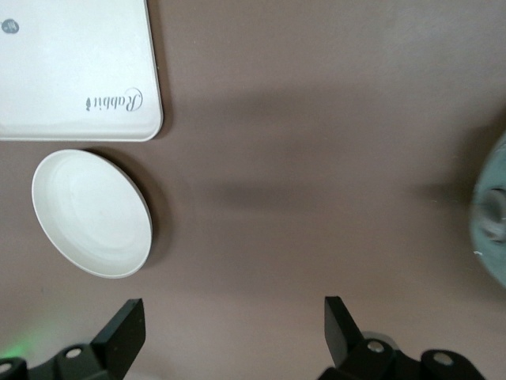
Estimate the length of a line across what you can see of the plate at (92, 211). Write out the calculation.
True size ≈ 20.0 cm
Opposite edges: (41, 161), (143, 264)
Size in pixels = √((143 - 41)² + (264 - 161)²) = 145 px
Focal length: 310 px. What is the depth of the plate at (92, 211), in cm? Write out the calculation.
Distance from the camera = focal length · true size / size in pixels = 310 · 20.0 / 145 = 42.8 cm
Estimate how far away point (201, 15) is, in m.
0.312
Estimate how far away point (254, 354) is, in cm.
47.3
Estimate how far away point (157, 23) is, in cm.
32.7
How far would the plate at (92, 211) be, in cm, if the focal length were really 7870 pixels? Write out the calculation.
Distance from the camera = focal length · true size / size in pixels = 7870 · 20.0 / 145 = 1085.5 cm
